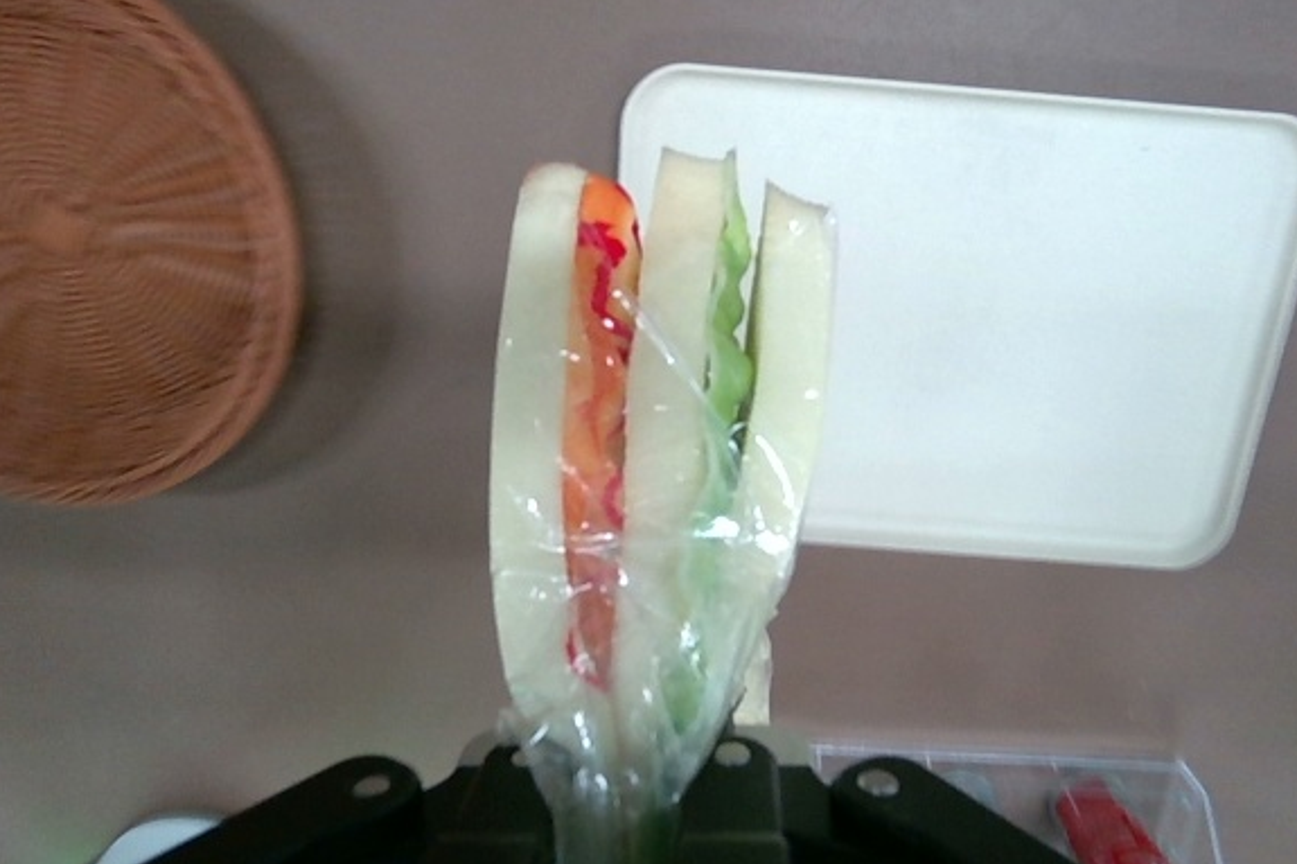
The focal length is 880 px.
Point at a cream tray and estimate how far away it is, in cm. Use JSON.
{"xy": [1029, 328], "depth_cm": 49.7}
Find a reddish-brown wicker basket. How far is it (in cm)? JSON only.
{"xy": [129, 339], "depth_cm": 49.3}
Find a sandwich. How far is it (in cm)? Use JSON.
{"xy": [659, 452], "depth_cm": 11.7}
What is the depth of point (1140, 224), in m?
0.479
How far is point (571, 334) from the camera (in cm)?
12.3
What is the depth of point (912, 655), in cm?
56.3
